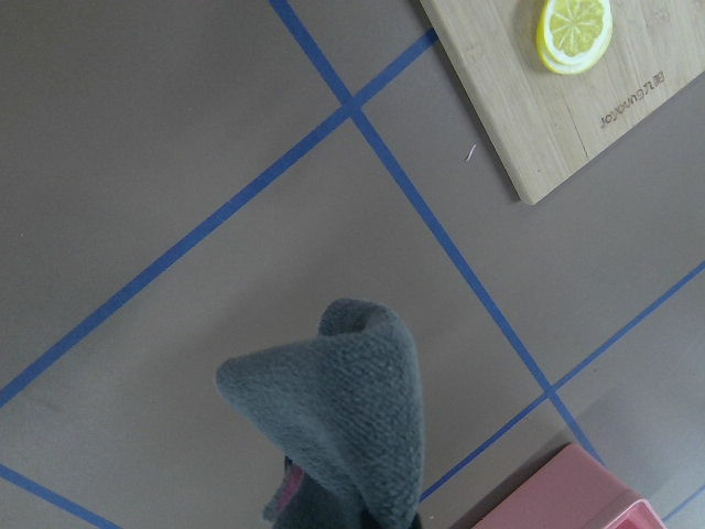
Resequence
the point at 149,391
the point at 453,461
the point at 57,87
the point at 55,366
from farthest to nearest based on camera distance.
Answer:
the point at 453,461 > the point at 149,391 > the point at 55,366 > the point at 57,87

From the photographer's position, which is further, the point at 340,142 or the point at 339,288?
the point at 339,288

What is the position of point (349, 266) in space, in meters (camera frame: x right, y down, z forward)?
(-0.003, -0.001, 0.432)

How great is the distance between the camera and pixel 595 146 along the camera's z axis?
1.456ft

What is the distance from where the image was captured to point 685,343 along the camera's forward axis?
0.616 metres

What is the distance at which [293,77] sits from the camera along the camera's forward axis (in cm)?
35.9

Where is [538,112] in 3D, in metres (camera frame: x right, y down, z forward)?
(0.149, -0.125, 0.414)

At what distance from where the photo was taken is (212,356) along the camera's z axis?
0.425m

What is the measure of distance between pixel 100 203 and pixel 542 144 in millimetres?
344

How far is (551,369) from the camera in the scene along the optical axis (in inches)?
22.03

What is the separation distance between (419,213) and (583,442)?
15.65 inches

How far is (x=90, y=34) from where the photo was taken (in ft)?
1.026

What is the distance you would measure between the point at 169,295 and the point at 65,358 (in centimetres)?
9.0

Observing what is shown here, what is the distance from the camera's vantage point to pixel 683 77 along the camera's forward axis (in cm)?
44.5

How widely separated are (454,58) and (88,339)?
13.63 inches

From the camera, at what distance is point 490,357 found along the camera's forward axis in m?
0.525

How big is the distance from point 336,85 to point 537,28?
6.23 inches

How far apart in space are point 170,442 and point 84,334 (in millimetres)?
126

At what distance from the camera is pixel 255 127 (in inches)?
14.35

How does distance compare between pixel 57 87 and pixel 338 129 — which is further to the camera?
pixel 338 129

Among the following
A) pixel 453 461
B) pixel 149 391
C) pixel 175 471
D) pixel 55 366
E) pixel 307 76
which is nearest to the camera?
pixel 307 76

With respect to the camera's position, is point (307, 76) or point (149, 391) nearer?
point (307, 76)

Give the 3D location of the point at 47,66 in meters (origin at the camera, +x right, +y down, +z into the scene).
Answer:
(-0.187, -0.123, 0.313)
